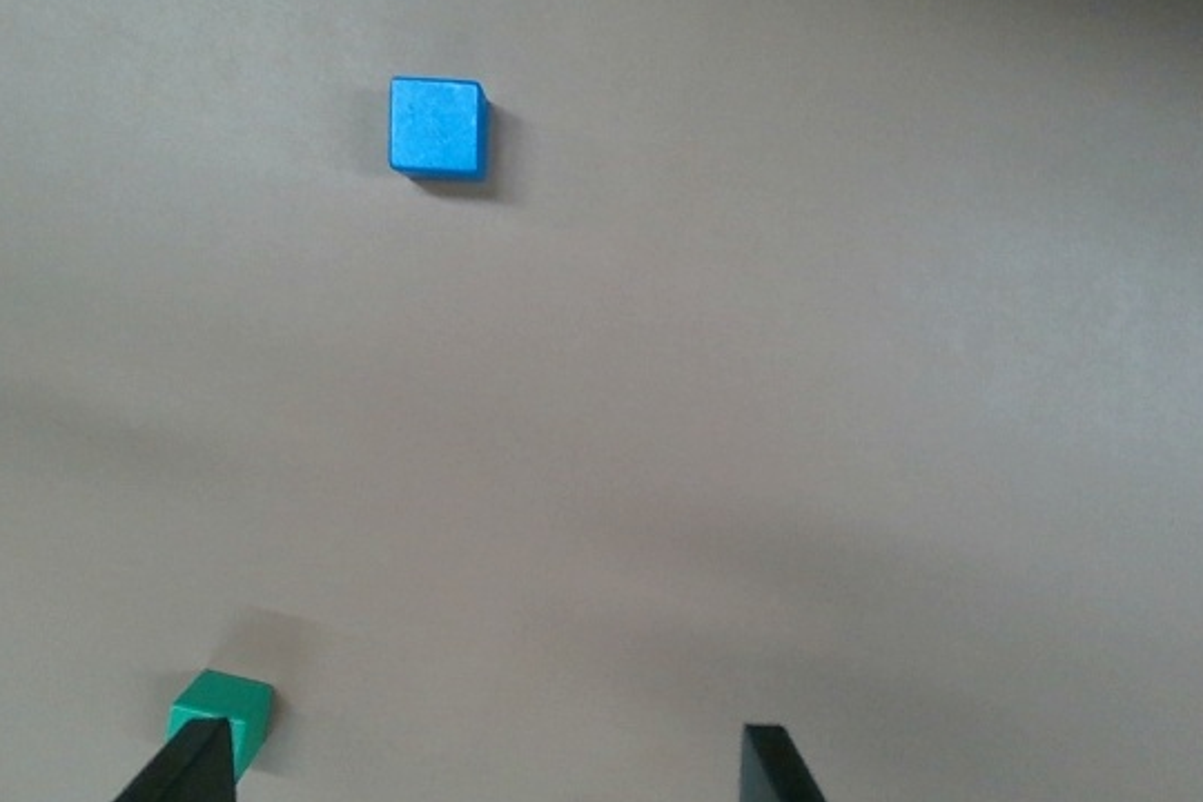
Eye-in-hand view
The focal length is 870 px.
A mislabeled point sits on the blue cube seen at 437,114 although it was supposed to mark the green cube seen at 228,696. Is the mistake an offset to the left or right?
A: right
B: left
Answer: A
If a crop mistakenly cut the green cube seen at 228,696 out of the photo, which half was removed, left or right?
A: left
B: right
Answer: A
